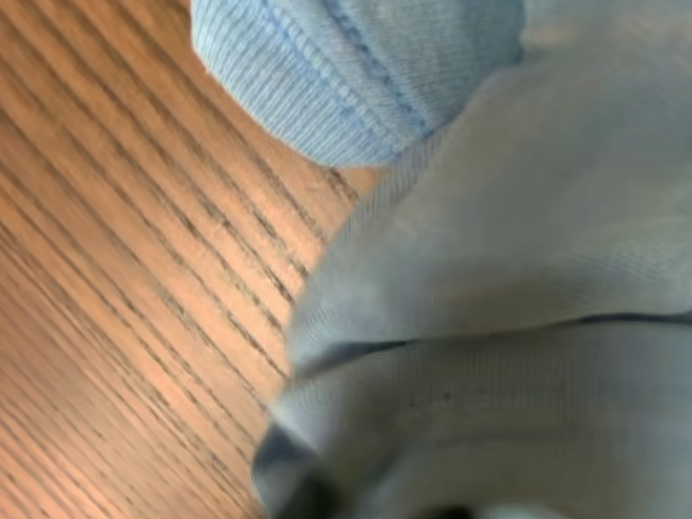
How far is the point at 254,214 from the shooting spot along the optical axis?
10.4 centimetres

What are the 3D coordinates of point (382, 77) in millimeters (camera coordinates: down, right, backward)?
(-26, 5, -82)

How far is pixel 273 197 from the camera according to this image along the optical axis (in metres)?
0.102

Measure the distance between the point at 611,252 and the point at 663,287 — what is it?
0.036ft

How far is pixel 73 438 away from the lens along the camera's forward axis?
13.9cm

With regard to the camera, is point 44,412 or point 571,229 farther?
point 44,412

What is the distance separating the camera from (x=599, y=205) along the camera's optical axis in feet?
0.268

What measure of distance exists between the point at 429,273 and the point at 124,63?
6.4 cm

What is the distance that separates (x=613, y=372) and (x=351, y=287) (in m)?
0.046

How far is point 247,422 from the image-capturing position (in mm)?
122

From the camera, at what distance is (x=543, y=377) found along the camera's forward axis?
9.2 centimetres

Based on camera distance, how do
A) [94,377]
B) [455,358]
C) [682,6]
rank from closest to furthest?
[682,6] < [455,358] < [94,377]

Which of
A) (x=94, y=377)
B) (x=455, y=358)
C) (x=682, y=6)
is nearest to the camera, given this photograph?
(x=682, y=6)

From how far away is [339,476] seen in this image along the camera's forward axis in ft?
0.272

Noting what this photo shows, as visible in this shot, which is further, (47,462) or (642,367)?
(47,462)

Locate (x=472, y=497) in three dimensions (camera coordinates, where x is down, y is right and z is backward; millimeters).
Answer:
(39, 21, -90)

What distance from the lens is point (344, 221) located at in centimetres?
10.0

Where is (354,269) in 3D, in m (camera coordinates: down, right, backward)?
(0.002, 0.002, -0.097)

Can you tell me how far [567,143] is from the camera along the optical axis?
0.080 meters

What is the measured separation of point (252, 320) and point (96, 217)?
3.7cm

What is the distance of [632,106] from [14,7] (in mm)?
104

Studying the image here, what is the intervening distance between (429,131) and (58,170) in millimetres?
73
